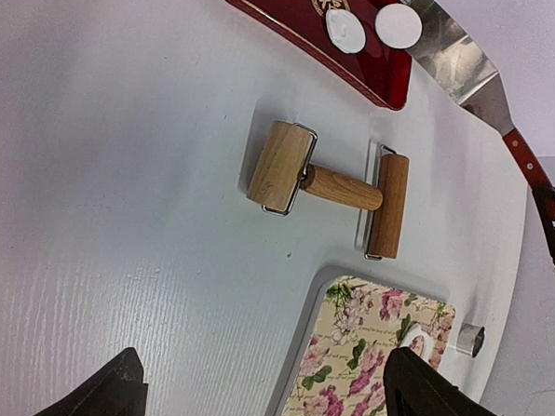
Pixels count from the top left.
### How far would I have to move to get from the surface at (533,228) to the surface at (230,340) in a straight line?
87.3cm

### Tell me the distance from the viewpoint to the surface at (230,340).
23.7cm

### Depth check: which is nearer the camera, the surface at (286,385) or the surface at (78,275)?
The surface at (78,275)

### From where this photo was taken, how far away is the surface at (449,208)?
41.7cm

